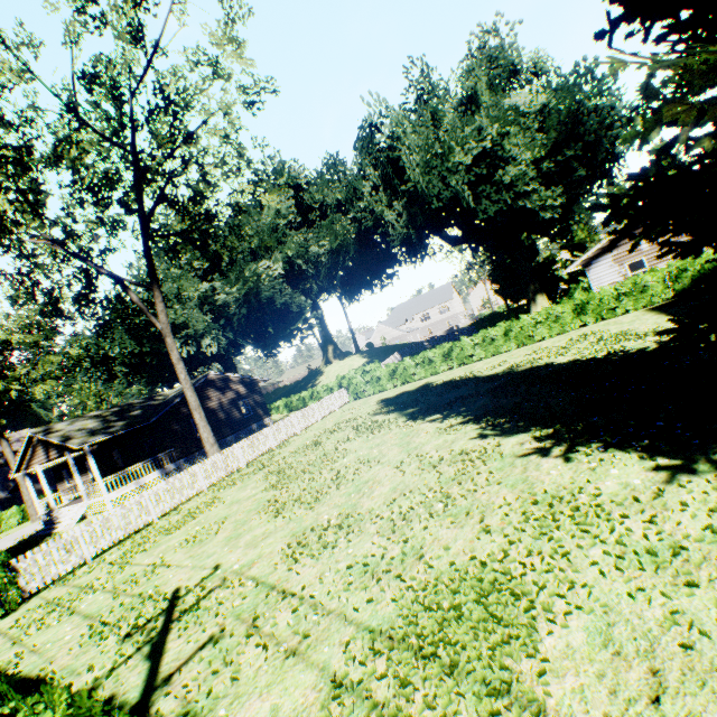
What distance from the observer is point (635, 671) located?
120 inches

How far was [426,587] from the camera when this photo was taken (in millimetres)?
4934

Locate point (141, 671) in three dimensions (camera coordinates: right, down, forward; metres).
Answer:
(-3.40, 4.91, 5.62)

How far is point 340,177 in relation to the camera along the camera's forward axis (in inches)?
2042

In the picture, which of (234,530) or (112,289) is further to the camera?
(112,289)

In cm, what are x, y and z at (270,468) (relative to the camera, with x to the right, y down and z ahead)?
(-407, 511, 1661)

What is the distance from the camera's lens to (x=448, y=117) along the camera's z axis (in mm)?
34500

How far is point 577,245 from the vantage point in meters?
45.9

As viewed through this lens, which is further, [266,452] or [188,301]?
[188,301]

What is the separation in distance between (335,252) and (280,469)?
120 feet

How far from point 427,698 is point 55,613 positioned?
10993 millimetres

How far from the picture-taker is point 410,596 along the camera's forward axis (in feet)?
15.9

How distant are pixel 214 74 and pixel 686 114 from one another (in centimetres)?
1973

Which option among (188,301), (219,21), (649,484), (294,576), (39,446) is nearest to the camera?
(649,484)

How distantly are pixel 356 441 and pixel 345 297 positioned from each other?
44.5 m

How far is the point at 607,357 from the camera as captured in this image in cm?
1291

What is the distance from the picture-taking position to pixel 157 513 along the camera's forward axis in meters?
15.0

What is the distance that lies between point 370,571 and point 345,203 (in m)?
50.8

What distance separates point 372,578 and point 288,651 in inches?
59.0

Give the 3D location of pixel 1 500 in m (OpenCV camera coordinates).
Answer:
(-45.32, 18.00, 45.53)

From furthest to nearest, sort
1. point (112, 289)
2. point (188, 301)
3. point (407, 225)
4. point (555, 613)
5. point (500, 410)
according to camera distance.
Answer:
point (112, 289) > point (188, 301) > point (407, 225) > point (500, 410) > point (555, 613)

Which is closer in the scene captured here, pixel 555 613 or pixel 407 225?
pixel 555 613

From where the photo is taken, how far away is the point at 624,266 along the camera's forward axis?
2309cm
